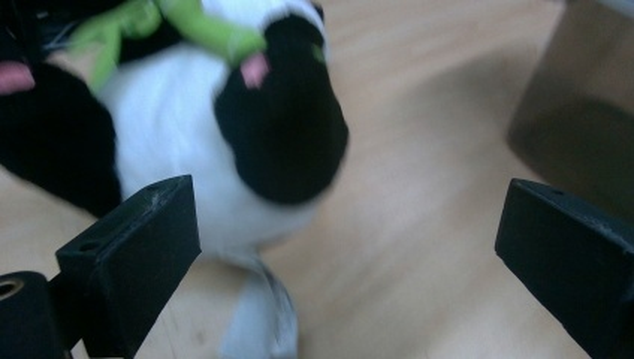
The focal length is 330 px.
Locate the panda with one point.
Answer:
[247, 135]

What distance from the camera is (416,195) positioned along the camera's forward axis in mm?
229

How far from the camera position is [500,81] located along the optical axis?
305 mm

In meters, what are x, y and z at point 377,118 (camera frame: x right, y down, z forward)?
(0.051, -0.052, 0.276)

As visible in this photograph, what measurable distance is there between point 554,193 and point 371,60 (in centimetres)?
27.9

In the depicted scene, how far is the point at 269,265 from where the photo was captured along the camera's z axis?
0.658ft

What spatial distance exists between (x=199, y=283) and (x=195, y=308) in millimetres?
15

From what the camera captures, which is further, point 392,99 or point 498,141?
point 392,99

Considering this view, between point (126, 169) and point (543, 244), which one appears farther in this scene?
point (126, 169)

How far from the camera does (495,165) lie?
244 mm

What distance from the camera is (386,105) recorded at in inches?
11.25

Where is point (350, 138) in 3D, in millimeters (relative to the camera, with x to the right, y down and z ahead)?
(27, -34, 263)

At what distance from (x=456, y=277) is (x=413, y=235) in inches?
1.39

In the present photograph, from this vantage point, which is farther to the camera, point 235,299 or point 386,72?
point 386,72

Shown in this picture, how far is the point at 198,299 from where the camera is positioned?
191 millimetres

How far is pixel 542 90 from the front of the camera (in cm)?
21.7

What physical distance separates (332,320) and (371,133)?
5.83 inches

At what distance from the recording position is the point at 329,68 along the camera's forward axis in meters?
0.319
